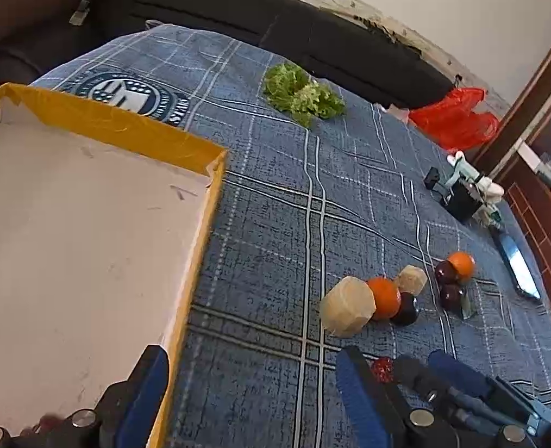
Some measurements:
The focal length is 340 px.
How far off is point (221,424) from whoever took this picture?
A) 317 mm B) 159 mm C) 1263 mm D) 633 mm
B) 159 mm
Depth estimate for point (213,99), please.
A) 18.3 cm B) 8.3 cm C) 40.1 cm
C) 40.1 cm
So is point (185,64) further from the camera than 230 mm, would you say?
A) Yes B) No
A) Yes
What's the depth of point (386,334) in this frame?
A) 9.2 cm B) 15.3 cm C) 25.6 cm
C) 25.6 cm
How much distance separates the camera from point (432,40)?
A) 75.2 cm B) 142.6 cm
B) 142.6 cm
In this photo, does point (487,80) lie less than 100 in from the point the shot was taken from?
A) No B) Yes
B) Yes
